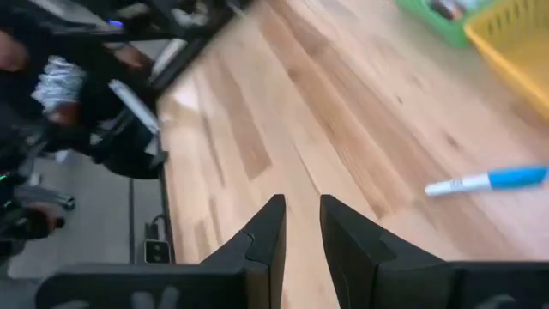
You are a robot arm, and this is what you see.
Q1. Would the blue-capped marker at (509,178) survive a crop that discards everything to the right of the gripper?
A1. no

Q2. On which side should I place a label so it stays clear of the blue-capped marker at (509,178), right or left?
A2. left

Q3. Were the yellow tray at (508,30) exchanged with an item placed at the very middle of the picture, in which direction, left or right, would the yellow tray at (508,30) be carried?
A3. left

